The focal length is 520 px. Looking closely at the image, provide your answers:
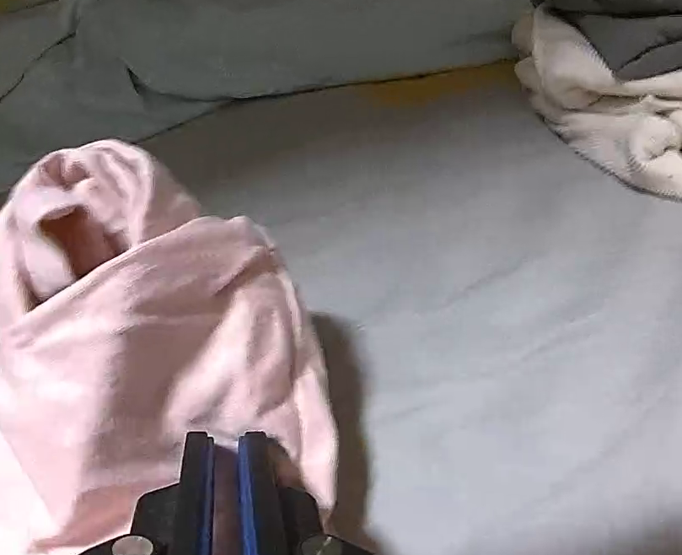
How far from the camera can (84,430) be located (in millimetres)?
101

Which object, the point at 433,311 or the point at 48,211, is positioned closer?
the point at 48,211

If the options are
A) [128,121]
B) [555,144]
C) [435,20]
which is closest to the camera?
[555,144]

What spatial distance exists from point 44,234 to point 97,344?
3.2 centimetres

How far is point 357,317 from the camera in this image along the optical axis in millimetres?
194

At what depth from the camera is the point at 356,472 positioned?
142 mm

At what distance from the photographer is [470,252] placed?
0.211m

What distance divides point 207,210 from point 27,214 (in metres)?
0.196

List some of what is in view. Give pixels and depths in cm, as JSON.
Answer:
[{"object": "pink garment", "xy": [123, 352], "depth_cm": 10.4}]

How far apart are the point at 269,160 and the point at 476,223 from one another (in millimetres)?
161

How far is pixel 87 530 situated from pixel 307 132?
30.3cm

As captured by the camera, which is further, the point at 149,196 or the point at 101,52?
the point at 101,52

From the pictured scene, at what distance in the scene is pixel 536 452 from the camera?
0.443ft

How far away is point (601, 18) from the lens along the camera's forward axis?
224 millimetres

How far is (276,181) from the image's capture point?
309mm

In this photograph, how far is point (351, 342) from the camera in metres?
0.185

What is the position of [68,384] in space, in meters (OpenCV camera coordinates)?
(-0.060, 0.024, 0.102)

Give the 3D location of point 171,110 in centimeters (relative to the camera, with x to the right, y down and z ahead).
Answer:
(-15.1, -15.8, 44.8)
